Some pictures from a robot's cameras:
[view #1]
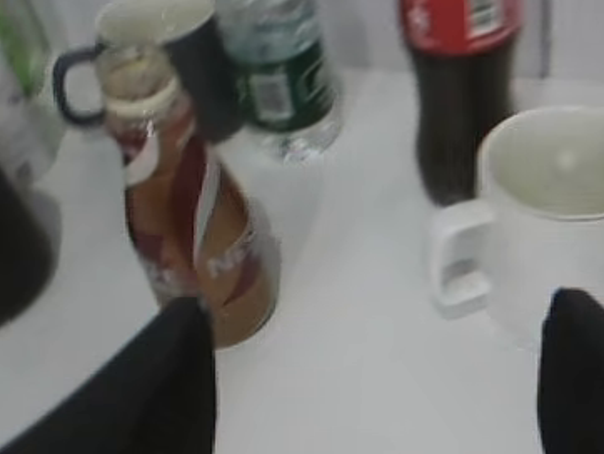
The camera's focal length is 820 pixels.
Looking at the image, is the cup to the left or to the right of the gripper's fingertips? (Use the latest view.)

Right.

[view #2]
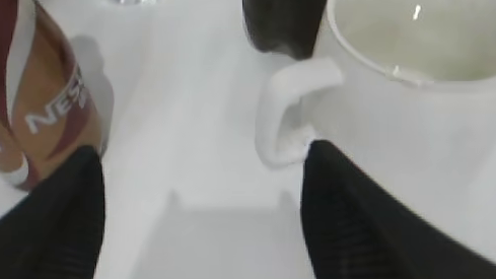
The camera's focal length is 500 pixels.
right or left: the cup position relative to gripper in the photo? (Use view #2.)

Right.

